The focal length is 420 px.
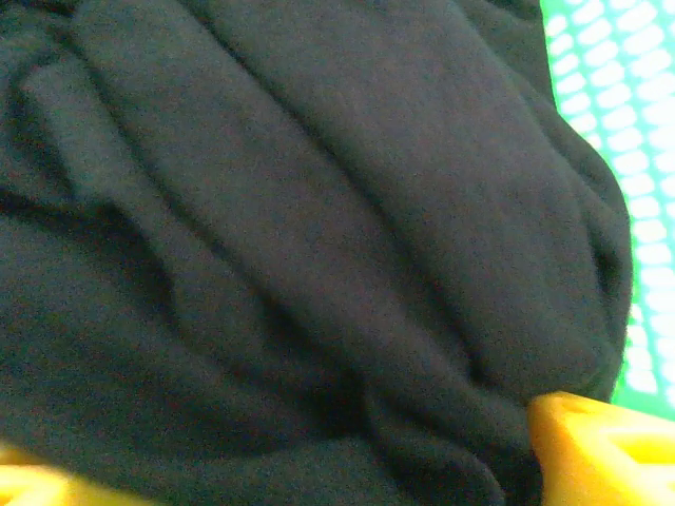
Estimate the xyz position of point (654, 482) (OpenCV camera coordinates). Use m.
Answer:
(0.043, 0.032, 0.057)

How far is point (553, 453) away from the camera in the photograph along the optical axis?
0.226 ft

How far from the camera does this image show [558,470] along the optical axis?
68 millimetres

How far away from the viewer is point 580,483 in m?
0.062

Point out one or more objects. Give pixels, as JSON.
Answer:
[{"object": "inside-out t-shirt", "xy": [316, 211]}]

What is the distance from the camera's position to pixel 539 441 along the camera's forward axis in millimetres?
74

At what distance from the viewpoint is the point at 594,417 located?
7.3cm

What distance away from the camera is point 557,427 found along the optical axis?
0.070 meters

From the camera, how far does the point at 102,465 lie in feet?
0.198

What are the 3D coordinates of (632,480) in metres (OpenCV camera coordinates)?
(0.040, 0.031, 0.056)

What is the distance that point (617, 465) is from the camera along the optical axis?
59 mm
